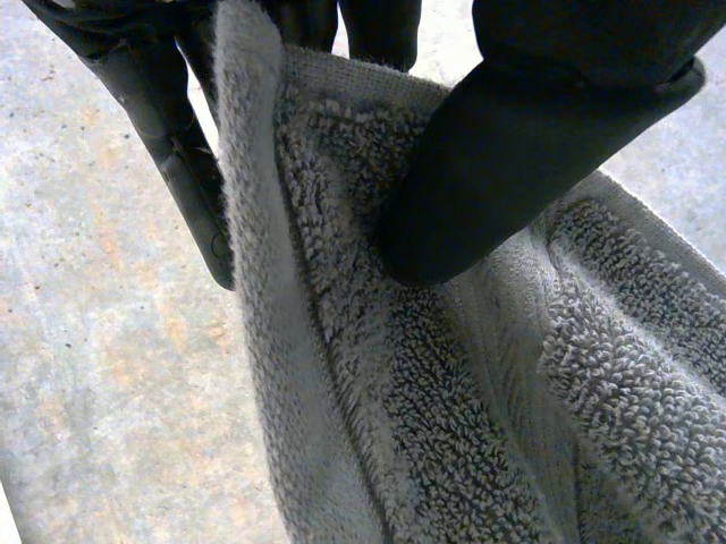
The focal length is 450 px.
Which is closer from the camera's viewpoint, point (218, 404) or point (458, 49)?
point (218, 404)

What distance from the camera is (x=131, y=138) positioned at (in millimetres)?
690

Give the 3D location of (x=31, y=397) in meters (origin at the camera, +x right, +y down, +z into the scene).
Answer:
(-0.459, 0.168, 0.609)

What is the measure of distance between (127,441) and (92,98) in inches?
20.63

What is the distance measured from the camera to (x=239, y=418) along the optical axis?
0.665 m

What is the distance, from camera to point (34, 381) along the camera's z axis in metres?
0.613

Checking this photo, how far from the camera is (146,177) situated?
688 millimetres

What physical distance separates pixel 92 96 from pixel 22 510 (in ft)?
1.971

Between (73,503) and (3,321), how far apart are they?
0.270 metres

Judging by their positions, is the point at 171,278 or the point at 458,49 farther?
the point at 458,49

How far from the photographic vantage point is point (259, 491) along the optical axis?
0.657m

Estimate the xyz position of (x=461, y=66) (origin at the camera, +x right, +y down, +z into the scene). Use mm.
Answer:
(190, -411, 867)

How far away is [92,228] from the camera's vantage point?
0.659 metres

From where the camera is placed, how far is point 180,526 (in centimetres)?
62.6

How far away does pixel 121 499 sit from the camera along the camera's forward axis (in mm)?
615

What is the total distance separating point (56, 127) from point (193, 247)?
0.893ft

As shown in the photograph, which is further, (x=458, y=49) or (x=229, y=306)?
(x=458, y=49)

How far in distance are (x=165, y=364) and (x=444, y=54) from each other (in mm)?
750

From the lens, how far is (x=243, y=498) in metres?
0.650

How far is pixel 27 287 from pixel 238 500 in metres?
0.431

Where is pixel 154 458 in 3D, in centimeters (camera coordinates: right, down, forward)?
(-29.9, 26.2, 63.2)
